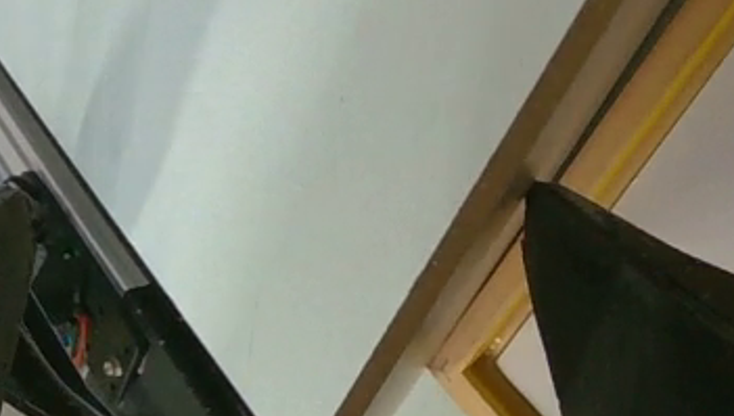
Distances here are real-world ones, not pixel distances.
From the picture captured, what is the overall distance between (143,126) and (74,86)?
9.7cm

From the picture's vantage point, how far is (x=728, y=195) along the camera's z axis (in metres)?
0.352

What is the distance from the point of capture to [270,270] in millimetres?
543

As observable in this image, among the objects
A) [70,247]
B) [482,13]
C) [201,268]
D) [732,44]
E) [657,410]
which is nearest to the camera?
[657,410]

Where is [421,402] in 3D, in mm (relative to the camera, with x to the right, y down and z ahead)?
(26, 98, 478)

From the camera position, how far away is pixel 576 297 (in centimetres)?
12.9

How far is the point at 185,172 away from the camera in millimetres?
588

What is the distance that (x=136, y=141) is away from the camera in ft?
2.041

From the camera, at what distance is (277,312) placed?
544 millimetres

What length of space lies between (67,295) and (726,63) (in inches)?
20.11

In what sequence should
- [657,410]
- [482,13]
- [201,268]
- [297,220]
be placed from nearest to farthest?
[657,410]
[482,13]
[297,220]
[201,268]

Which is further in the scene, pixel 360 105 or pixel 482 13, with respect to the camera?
pixel 360 105

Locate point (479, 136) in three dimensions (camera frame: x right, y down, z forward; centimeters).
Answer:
(5.1, -3.4, 42.6)

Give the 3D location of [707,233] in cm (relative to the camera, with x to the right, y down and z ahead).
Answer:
(12.9, 0.8, 36.1)

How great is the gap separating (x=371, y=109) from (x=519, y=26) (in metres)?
0.098

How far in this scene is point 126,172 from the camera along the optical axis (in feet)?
2.087

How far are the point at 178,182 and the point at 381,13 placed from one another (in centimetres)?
21.0

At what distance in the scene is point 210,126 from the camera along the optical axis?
56.2cm

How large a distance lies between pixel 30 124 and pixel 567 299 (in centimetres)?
68.0

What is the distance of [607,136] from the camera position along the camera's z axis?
1.212ft

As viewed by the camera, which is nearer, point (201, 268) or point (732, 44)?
point (732, 44)

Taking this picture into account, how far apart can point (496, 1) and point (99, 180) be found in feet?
1.215

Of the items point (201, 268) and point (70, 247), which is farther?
point (70, 247)
